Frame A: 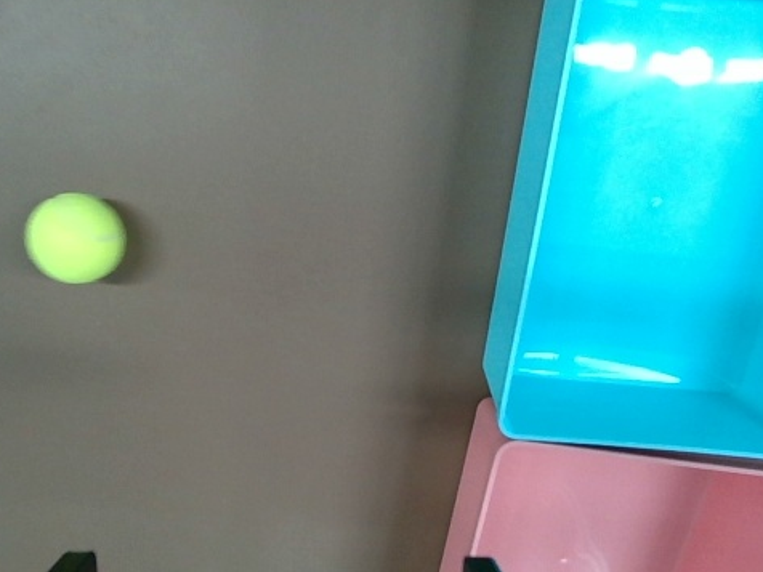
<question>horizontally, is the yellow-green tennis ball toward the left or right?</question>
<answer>left</answer>
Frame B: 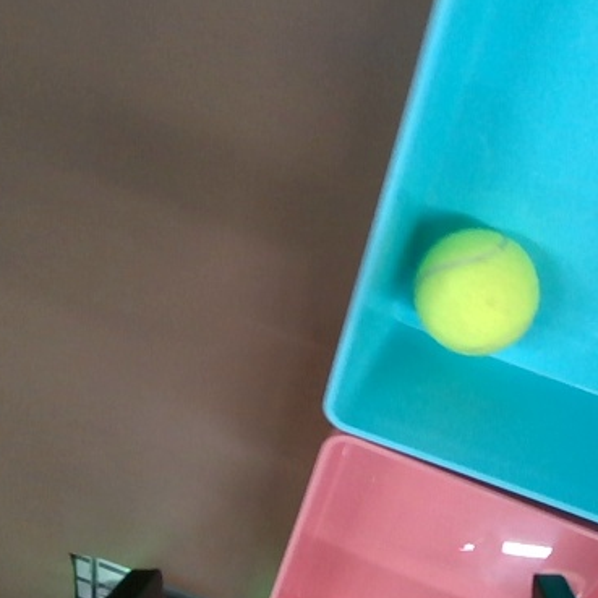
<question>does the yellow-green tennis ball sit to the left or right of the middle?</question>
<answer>right</answer>
